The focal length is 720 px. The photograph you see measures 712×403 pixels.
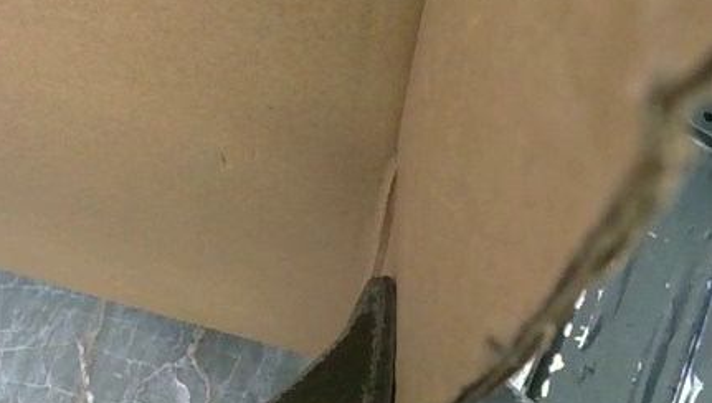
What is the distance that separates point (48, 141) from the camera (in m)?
0.183

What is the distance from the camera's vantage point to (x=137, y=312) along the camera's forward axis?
29.6 centimetres

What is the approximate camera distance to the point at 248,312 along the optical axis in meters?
0.265

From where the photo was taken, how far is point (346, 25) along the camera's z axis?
0.411 ft

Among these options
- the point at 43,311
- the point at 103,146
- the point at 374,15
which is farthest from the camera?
the point at 43,311

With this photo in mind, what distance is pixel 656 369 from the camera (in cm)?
31.7

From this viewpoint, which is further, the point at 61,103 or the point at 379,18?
the point at 61,103

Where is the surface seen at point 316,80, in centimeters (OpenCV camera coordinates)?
(-0.7, -2.3, 13.7)

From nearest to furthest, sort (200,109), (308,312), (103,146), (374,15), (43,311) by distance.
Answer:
(374,15) < (200,109) < (103,146) < (308,312) < (43,311)

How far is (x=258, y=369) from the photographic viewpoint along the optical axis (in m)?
0.294

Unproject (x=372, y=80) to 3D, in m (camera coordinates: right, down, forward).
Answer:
(0.003, -0.023, 0.134)

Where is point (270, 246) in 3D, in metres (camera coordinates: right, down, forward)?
(-0.024, 0.013, 0.203)

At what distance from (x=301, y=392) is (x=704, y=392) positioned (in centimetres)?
28.8

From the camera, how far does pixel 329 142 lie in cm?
15.1

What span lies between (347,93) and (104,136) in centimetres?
6.8

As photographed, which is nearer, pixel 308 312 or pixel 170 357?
pixel 308 312

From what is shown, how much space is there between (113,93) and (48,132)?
3.1cm

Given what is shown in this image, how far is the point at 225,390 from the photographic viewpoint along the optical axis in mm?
290

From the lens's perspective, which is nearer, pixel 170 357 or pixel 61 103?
pixel 61 103

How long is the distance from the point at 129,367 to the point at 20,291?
53 millimetres

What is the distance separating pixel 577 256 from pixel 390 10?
0.082m

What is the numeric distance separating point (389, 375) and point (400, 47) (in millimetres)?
59

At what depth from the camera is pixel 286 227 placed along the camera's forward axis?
188mm
